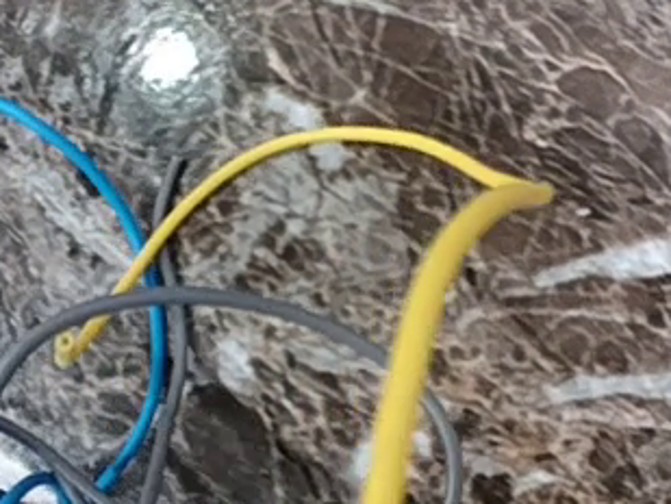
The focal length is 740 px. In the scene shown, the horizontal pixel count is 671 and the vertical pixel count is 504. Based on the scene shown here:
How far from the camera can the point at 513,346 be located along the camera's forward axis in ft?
0.325

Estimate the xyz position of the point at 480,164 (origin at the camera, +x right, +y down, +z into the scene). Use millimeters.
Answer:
(20, -12, 102)

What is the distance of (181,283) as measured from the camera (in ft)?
0.347

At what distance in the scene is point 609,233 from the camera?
0.099 m

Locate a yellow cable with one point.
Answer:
(411, 366)

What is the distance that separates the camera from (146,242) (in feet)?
0.351

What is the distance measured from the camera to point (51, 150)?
111mm

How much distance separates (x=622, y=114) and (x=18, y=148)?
93mm

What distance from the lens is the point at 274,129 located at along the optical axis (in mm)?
107

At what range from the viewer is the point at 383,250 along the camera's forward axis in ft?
0.337

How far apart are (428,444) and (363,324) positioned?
0.062ft

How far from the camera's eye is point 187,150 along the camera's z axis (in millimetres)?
108

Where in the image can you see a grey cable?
(209, 298)

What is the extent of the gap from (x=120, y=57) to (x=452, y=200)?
56mm

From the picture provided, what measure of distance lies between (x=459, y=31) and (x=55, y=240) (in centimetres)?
6.8

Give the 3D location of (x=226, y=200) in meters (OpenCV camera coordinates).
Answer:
(-0.016, -0.007, 0.106)
